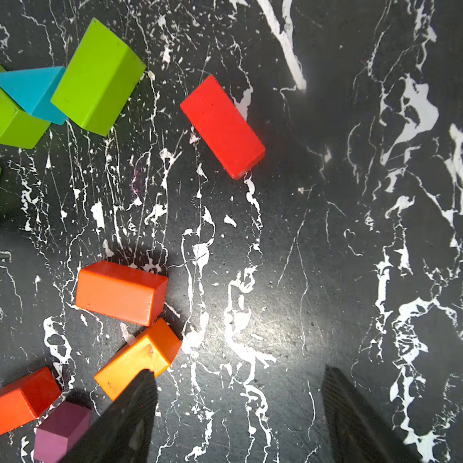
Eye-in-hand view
Distance, please: fingertips to the green brick @ (106, 70).
=> 19.4 cm
How would you describe where the purple cube is, relative to the fingers, on all three gripper axes?
=> 15.7 cm to the left, then 15.1 cm down, then 6.3 cm forward
Does reaching the teal triangle mean moving the hand left or right?
=> Left
Is the orange brick @ (152, 352) at a distance of less than 30 cm from the tips of the gripper fingers? (yes/no)
=> Yes
